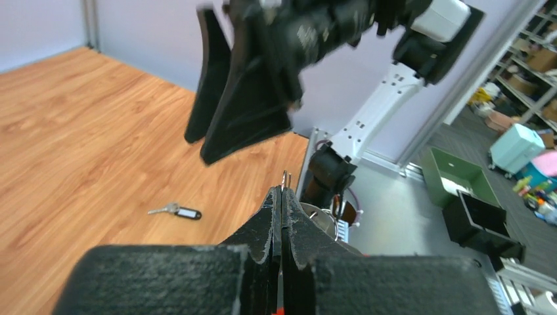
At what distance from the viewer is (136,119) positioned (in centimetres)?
65.7

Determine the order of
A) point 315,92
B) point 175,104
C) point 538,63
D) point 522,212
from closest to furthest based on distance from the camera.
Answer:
point 175,104
point 315,92
point 522,212
point 538,63

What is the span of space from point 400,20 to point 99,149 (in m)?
0.57

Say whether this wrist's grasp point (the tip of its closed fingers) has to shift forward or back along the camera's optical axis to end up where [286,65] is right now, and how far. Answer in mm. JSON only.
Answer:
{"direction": "forward", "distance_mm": 68}

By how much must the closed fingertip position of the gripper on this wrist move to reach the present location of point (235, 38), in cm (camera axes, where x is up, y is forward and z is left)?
(10.2, 4.8, 3.2)

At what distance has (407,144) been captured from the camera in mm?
843

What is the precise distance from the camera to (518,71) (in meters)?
4.80

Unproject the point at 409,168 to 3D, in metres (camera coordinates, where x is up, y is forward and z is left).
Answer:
(-0.026, 0.892, -0.397)

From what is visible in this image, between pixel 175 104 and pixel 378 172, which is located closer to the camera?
pixel 175 104

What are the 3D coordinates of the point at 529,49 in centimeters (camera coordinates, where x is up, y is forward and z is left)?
(188.0, 476.7, -417.7)

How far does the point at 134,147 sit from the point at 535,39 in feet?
21.46

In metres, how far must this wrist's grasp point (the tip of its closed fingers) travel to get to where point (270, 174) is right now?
0.52

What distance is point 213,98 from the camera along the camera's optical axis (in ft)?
0.86

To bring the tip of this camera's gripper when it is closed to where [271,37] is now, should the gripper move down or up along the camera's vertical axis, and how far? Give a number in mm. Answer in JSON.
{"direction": "up", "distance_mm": 104}

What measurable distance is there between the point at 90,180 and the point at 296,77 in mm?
456

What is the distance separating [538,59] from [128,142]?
19.739ft

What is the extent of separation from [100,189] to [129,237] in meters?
0.11

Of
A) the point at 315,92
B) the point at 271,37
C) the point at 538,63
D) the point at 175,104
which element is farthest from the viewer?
the point at 538,63

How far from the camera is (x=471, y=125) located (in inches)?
159.76

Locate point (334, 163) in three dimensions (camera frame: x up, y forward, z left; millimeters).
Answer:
(-5, 535, -96)

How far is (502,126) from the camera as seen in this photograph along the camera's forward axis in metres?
4.10

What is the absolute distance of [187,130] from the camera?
0.26m

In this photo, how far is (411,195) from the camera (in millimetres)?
792

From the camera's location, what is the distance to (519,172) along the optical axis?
10.202 feet

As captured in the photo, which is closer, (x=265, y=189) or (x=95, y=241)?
(x=95, y=241)

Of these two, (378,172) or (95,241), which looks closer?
(95,241)

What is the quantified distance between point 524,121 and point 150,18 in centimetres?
502.5
